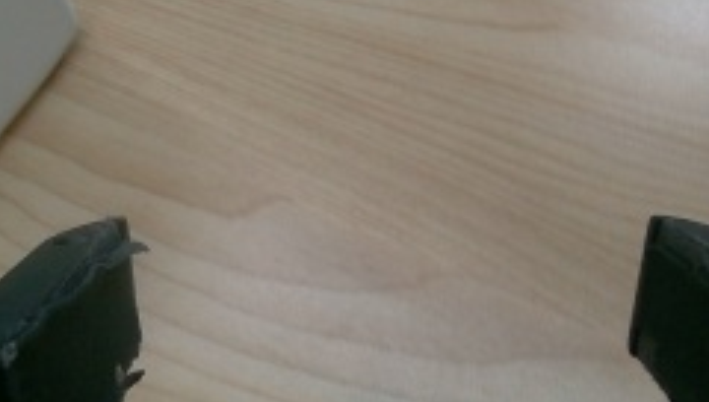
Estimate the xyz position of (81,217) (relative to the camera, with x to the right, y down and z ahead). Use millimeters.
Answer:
(-81, 5, 186)

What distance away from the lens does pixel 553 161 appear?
0.617ft

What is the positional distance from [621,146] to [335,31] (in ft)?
0.320

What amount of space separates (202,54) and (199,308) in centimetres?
9.0

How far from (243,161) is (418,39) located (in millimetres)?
71

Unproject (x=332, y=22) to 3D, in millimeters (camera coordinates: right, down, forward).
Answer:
(-8, -60, 219)

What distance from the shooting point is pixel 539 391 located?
156 mm

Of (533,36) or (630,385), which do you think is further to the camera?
(533,36)

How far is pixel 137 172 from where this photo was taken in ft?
0.632

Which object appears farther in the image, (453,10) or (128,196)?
(453,10)

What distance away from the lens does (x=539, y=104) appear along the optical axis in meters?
0.198

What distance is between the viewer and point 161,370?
0.532ft

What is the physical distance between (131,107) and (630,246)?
0.508 ft

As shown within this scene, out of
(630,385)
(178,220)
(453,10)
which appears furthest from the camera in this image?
(453,10)

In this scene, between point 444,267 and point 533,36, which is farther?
point 533,36

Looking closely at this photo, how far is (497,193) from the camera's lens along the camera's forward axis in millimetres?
183

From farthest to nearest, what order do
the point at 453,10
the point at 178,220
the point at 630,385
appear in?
1. the point at 453,10
2. the point at 178,220
3. the point at 630,385

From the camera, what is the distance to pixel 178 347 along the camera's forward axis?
0.165 meters

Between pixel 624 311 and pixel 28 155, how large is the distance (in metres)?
0.180

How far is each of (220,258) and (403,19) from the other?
0.336 feet

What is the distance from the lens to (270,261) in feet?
0.577

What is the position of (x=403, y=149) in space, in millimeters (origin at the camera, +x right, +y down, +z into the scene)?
(14, -15, 192)

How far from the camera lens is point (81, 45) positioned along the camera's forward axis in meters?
0.219
